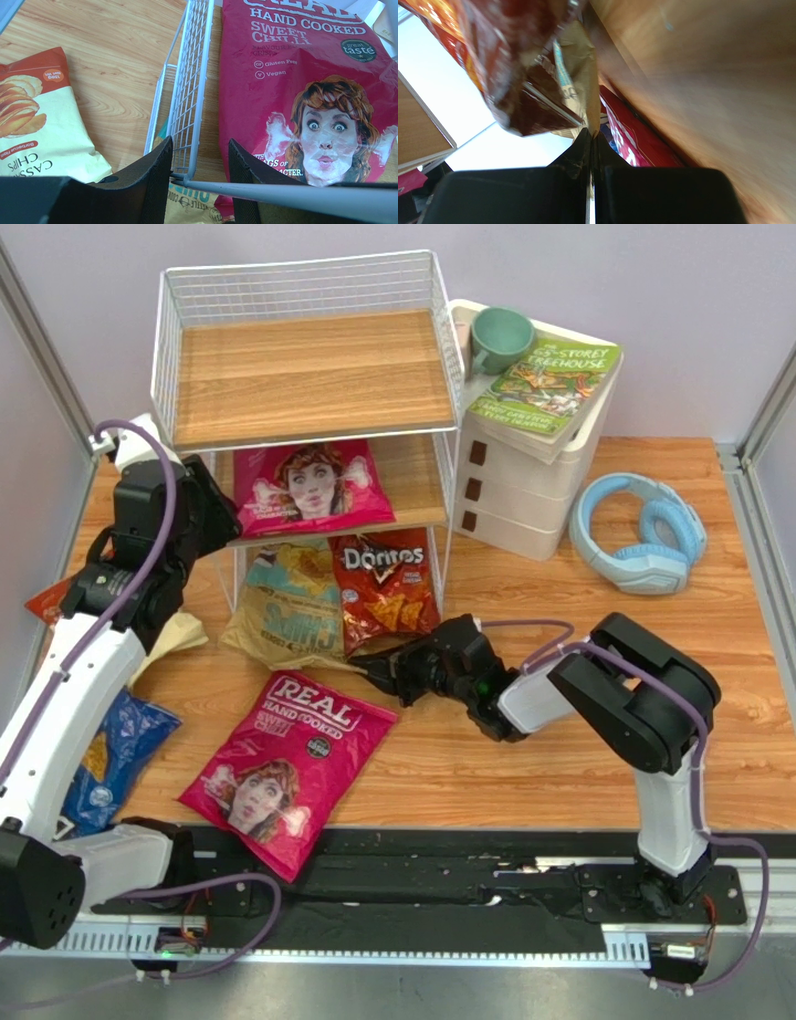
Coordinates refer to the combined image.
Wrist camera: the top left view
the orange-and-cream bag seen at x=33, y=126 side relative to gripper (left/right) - left
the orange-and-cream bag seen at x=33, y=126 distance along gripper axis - 8.1 centimetres
